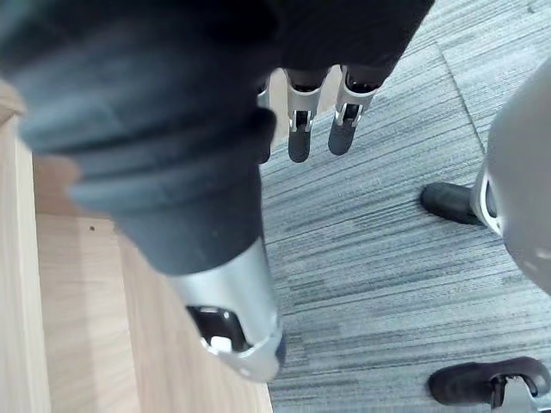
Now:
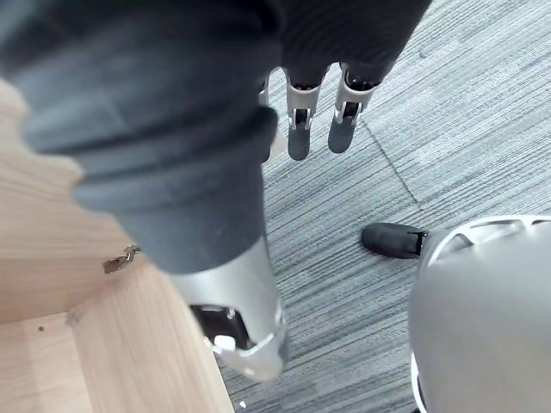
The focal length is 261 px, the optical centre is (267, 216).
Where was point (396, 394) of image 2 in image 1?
[421, 351]
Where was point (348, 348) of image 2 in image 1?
[380, 299]
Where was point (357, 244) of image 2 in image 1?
[413, 202]
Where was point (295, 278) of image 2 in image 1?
[339, 226]
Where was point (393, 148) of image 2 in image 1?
[478, 105]
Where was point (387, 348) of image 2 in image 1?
[422, 306]
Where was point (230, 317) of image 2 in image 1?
on the gripper
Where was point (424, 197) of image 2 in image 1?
hidden
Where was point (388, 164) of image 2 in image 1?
[468, 123]
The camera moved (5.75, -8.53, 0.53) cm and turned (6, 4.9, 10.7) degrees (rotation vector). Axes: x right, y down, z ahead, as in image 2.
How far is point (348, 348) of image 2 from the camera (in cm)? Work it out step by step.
Same point in image 1: (380, 299)
Lens distortion: small
Corrected for the turn = (380, 299) rotated by (-6, -4.9, -10.7) degrees = (374, 306)
Parallax in y = 306 - 348 = -42 px
Pixels from centre = 306 - 216 = 90 px
Depth = (focal length * move down - pixels from centre * move ahead) / parallax = (261 * (-8.53) - 90 * 0.53) / (-42) = (-2226.33 - 47.7) / (-42) = -2274.03 / (-42) = 54.1 cm
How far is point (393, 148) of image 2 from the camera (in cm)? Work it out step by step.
Same point in image 1: (478, 105)
Lens distortion: small
Corrected for the turn = (478, 105) rotated by (-6, -4.9, -10.7) degrees = (417, 110)
Parallax in y = 110 - 148 = -38 px
Pixels from centre = 110 - 216 = -106 px
Depth = (focal length * move down - pixels from centre * move ahead) / parallax = (261 * (-8.53) - (-106) * 0.53) / (-38) = (-2226.33 - (-56.18)) / (-38) = -2170.15 / (-38) = 57.1 cm
